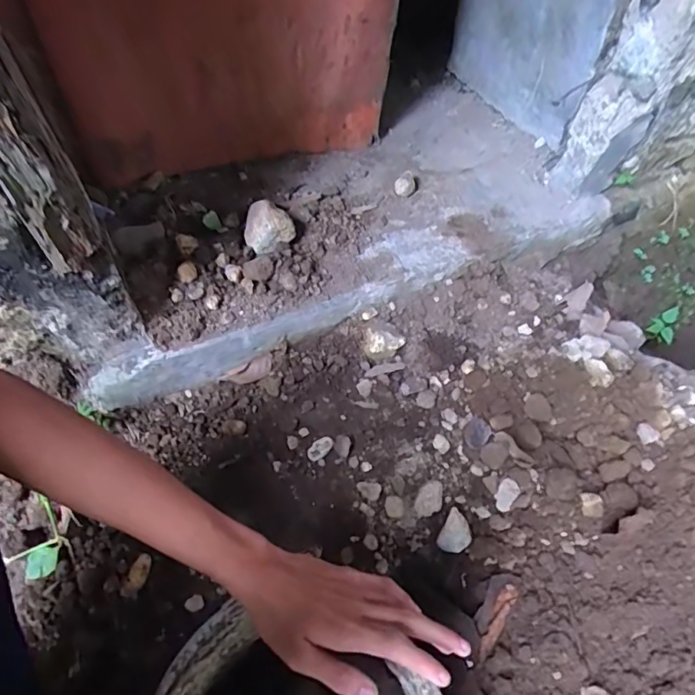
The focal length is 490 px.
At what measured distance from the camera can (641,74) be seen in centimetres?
71.4

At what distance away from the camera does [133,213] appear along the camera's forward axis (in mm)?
757

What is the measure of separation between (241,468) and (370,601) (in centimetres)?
30.5

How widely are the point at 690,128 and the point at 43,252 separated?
994 millimetres

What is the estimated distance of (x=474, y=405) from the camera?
671mm

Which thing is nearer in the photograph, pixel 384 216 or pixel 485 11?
pixel 384 216

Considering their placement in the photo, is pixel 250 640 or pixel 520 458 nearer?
pixel 250 640

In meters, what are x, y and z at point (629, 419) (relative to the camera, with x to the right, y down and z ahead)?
(0.379, 0.096, 0.662)

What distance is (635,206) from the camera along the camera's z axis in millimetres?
885

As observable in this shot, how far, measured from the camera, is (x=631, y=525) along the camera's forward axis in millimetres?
559

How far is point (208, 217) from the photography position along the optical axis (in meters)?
0.747

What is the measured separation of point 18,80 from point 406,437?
0.560m

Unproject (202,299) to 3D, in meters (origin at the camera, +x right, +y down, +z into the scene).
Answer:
(-0.196, -0.065, 0.666)

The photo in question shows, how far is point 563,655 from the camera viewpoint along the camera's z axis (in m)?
0.522

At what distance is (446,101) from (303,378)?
75.4 cm

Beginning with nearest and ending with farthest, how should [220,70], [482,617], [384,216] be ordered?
1. [482,617]
2. [384,216]
3. [220,70]

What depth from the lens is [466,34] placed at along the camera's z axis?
1126 mm

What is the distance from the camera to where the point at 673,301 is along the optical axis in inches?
42.18

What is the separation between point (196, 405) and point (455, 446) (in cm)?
36.2

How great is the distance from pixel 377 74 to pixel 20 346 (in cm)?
72.2

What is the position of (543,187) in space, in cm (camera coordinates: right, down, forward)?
(33.7, -27.5, 84.8)

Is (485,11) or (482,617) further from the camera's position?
(485,11)

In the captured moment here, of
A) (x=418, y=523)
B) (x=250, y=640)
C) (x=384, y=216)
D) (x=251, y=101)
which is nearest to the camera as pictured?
(x=250, y=640)
